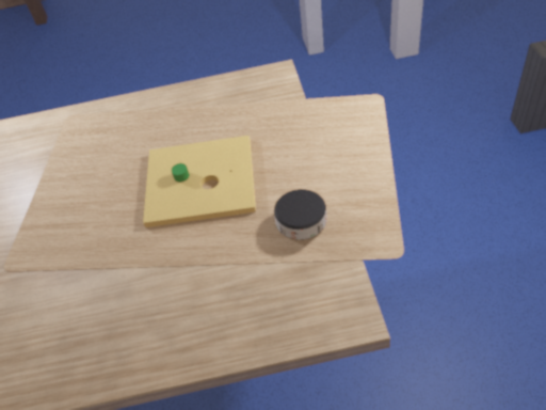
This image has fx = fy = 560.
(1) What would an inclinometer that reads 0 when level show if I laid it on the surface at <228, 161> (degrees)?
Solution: 0 deg
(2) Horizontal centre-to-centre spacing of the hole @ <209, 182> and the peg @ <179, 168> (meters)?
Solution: 0.056 metres
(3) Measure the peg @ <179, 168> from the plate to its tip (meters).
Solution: 0.020 metres
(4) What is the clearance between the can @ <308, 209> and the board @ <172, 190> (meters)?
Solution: 0.038 metres
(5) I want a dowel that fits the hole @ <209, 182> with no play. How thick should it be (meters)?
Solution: 0.034 metres
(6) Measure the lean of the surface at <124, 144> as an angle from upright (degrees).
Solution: 90 deg
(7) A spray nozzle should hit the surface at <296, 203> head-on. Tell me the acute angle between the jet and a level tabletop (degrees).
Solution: 90 deg
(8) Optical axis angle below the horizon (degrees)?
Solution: 49 deg
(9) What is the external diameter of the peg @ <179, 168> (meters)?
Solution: 0.029 metres
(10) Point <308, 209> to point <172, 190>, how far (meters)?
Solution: 0.255 metres
